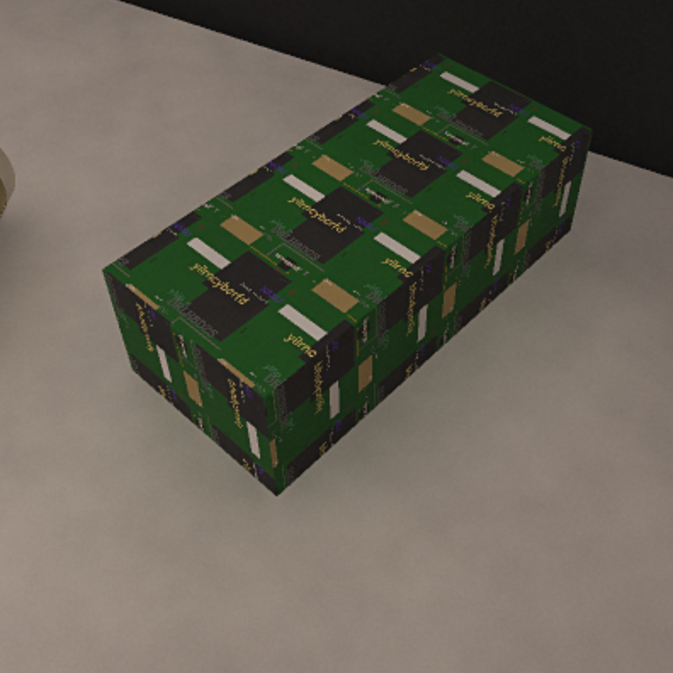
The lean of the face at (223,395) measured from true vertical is 0 degrees.
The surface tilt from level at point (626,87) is 90 degrees.
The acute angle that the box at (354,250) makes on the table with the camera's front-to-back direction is 46 degrees.
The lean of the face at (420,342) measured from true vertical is 0 degrees.
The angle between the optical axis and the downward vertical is 39 degrees.
